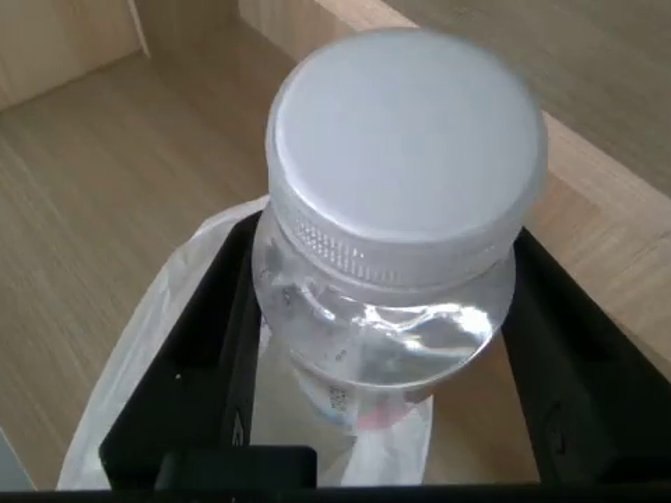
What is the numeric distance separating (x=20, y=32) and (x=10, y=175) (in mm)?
163

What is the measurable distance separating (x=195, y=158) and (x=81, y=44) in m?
0.216

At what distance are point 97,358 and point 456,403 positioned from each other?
314 millimetres

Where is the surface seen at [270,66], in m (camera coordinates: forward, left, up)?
(0.580, 0.083, 0.237)

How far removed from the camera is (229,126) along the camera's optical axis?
0.528 metres

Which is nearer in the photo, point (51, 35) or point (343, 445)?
point (343, 445)

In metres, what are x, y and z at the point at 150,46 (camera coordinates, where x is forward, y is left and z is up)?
(0.581, 0.238, 0.263)

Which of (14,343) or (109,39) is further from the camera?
(109,39)

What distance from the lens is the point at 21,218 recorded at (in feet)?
1.459

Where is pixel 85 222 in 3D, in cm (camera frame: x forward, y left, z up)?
(44.9, 24.7, 2.9)

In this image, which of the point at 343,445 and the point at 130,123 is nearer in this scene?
the point at 343,445

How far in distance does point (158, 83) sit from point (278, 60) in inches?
5.97

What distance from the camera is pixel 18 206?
451mm

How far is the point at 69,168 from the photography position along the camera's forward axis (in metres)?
0.480

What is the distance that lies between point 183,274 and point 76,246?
131 millimetres

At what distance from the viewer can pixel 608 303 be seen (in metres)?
0.396

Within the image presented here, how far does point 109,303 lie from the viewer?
16.22 inches

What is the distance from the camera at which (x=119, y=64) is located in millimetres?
559

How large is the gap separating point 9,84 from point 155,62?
16.5 centimetres

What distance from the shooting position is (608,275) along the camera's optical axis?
37.7cm

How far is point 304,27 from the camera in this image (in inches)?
19.46
